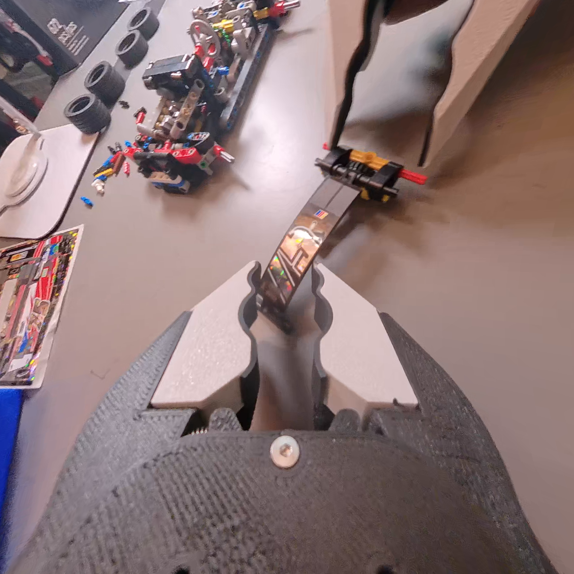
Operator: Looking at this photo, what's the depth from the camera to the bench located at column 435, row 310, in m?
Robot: Roughly 0.13 m from the viewpoint.
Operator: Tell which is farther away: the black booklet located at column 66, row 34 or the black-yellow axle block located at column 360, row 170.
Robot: My answer is the black booklet.
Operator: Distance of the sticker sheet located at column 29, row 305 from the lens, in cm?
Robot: 25 cm.
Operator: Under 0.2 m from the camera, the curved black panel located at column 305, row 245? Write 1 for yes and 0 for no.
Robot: 1
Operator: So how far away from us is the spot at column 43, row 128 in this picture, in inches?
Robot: About 14 in from the camera.
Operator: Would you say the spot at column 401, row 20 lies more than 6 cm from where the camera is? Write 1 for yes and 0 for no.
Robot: 1
